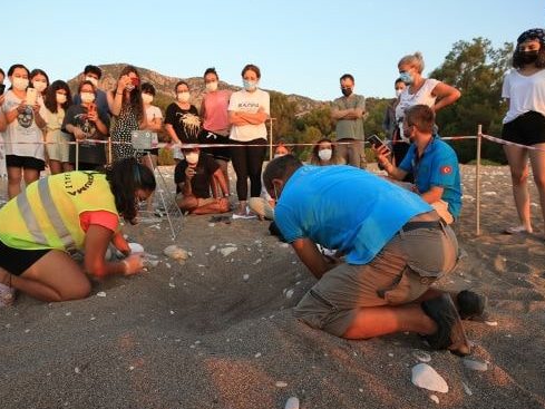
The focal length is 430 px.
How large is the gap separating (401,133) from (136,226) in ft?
10.5

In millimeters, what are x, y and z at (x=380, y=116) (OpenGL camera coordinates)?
(5796, 4738, -23928)

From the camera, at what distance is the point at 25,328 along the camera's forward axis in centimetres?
256

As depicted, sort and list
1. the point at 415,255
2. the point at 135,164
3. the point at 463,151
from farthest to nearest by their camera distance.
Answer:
the point at 463,151 > the point at 135,164 > the point at 415,255

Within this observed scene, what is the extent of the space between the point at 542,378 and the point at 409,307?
630 millimetres

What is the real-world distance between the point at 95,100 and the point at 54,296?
3.77m

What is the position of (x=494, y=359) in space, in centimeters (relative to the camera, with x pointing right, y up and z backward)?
(108, -76, -217)

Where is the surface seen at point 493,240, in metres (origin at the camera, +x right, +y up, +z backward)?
(2.18, -0.36, -4.44)

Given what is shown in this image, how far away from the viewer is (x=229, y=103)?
6281mm

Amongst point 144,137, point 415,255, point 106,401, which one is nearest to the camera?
point 106,401

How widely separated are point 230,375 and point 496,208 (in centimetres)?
555

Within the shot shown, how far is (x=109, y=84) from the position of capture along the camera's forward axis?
112 feet

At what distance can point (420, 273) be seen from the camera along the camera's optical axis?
2194 mm

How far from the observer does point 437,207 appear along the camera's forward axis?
383 cm

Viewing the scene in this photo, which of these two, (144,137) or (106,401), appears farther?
(144,137)

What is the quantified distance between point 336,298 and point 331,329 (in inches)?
6.5

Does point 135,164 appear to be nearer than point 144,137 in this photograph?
Yes

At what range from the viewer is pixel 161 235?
16.0ft

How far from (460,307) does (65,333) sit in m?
2.24

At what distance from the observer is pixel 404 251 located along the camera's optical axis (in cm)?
217

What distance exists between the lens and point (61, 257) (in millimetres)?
2939

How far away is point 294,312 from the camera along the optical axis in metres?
2.39

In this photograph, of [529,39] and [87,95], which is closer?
[529,39]
